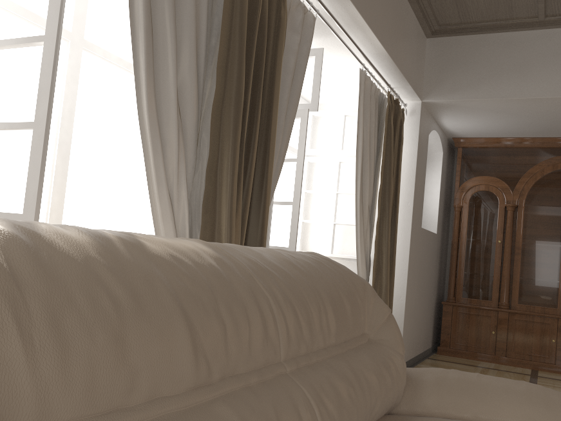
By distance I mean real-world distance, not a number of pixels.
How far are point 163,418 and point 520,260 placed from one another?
18.6 ft

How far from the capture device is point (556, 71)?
451cm

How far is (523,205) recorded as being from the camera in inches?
229

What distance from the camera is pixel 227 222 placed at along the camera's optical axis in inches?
84.5

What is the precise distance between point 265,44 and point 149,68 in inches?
29.2

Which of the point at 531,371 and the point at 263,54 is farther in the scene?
the point at 531,371

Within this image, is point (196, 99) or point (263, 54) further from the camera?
point (263, 54)

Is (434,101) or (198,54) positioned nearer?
(198,54)

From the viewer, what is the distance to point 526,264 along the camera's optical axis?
5.76m

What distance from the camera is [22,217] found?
5.60ft

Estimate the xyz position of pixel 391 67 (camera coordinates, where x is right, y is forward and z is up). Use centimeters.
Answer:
(80, 415, 103)

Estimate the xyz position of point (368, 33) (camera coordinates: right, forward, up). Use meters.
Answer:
(0.55, 3.59, 1.10)

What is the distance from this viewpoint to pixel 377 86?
15.2 feet

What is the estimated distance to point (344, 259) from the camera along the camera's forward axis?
4.98 metres

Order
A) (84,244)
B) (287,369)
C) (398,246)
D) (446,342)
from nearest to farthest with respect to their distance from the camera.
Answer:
(84,244), (287,369), (398,246), (446,342)

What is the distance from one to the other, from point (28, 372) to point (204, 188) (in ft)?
5.65

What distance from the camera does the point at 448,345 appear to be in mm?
5937

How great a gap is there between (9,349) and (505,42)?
15.9 feet

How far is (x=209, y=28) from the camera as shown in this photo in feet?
7.27

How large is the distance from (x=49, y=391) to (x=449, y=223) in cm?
644

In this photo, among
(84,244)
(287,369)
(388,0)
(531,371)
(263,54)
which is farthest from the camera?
(531,371)

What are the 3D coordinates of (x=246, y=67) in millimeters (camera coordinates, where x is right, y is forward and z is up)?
(-140, 2338, 584)

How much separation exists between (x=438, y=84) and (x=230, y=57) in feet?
10.2
